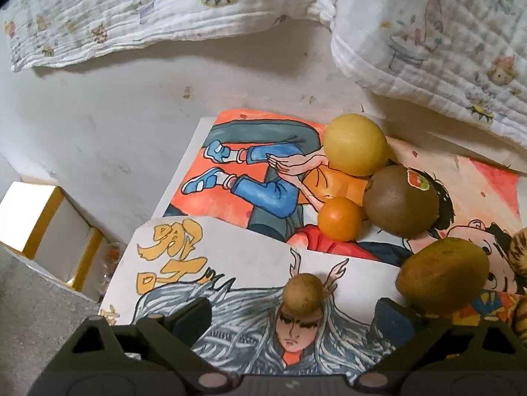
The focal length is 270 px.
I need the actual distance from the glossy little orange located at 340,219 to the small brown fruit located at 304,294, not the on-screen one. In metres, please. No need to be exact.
Roughly 0.06 metres.
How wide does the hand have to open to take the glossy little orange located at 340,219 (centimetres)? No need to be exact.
Close to 3 centimetres.
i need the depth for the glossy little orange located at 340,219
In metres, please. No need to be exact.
It's 0.20 metres away.
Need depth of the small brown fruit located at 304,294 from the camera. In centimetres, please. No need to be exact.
It's roughly 17 centimetres from the lens.
